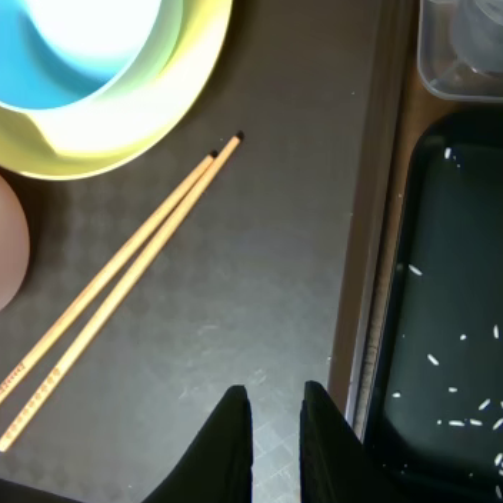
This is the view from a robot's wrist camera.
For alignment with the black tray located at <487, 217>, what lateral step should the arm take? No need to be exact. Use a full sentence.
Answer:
For the fingers to line up with the black tray located at <487, 217>, the hand should shift 0.10m to the right.
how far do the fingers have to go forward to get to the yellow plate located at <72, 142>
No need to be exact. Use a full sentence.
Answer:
The gripper's remaining advance to be level with the yellow plate located at <72, 142> is 0.19m.
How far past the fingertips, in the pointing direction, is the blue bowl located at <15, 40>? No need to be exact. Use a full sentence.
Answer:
The forward distance from the fingertips along the gripper's axis to the blue bowl located at <15, 40> is 0.19m.
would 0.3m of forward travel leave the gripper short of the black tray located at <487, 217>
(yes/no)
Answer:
No
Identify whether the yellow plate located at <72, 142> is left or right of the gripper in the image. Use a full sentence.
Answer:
With the gripper as reference, the yellow plate located at <72, 142> sits to the left.
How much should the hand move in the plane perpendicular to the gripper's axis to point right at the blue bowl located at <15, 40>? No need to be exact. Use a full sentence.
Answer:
Lining up the fingers on the blue bowl located at <15, 40> means moving them 0.13m to the left and 0.07m up.
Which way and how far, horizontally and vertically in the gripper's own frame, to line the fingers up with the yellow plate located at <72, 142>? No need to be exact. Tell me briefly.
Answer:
Move 0.11m to the left and 0.02m up.
